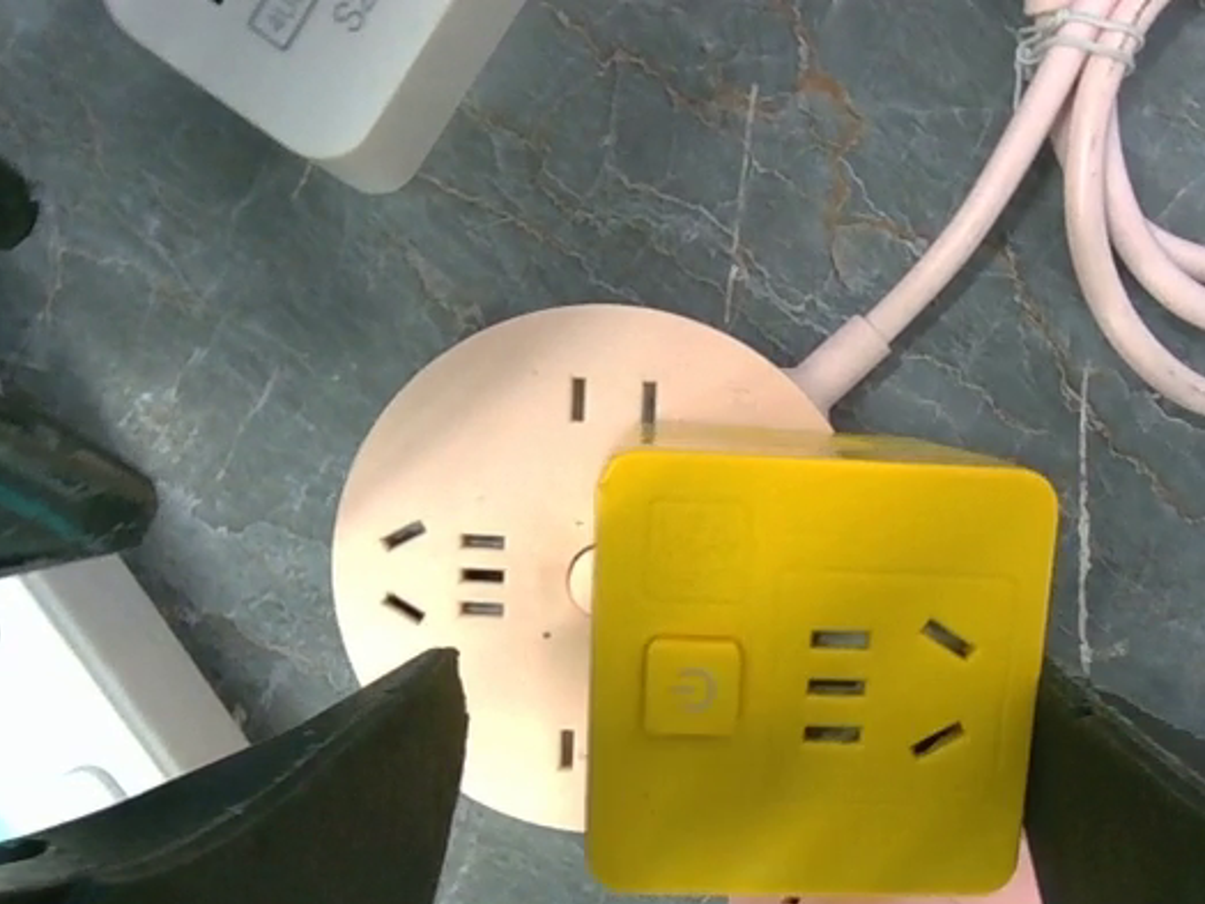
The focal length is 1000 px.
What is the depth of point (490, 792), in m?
0.190
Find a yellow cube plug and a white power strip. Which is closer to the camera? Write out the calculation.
Yellow cube plug: pixel (819, 564), depth: about 12.5 cm
White power strip: pixel (35, 665), depth: about 18.0 cm
Compare the depths: 12.5 < 18.0
Closer to the camera: yellow cube plug
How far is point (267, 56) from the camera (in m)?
0.163
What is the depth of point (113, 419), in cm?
20.2
